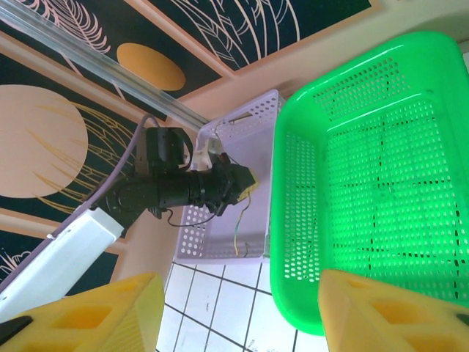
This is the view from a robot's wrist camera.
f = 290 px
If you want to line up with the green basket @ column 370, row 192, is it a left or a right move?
right
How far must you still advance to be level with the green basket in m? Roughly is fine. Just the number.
0.32
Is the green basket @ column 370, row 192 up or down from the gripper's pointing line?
down
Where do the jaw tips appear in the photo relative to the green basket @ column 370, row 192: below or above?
below
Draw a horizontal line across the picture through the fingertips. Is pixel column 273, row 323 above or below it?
below
